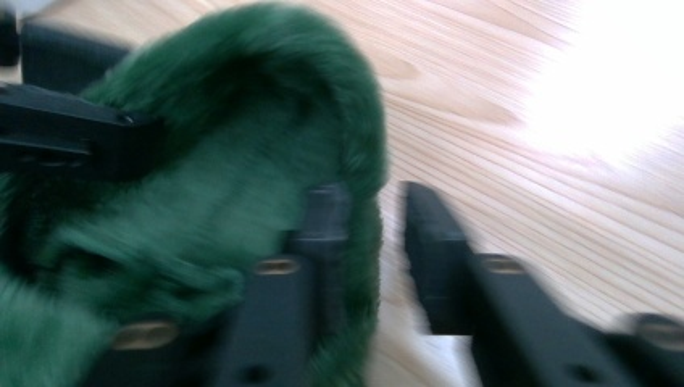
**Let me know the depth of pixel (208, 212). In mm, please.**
Around 117 millimetres

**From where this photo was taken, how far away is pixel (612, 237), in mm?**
Around 126 millimetres

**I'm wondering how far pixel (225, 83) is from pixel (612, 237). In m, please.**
Around 0.15 metres

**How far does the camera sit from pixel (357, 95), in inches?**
Around 4 inches

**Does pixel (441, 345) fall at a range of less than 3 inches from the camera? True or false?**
False

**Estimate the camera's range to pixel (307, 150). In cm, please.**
Around 13 centimetres

